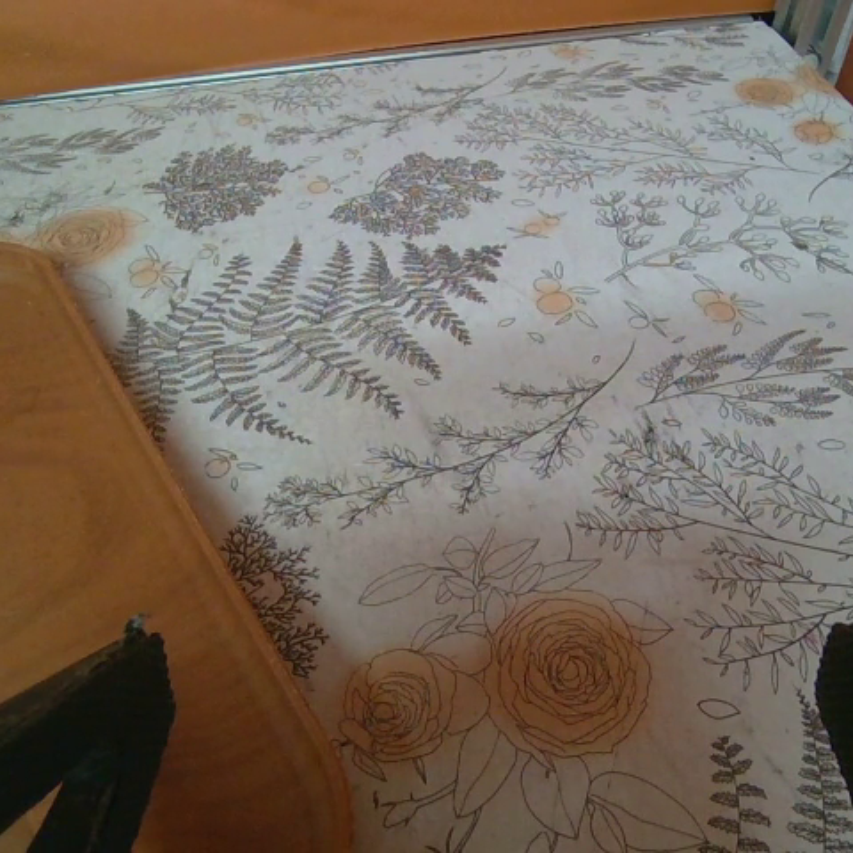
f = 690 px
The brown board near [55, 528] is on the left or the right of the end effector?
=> It's left for the brown board near [55, 528].
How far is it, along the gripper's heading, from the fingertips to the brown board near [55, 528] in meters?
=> The brown board near [55, 528]: 0.085m.
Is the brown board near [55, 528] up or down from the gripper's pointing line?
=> It's down.
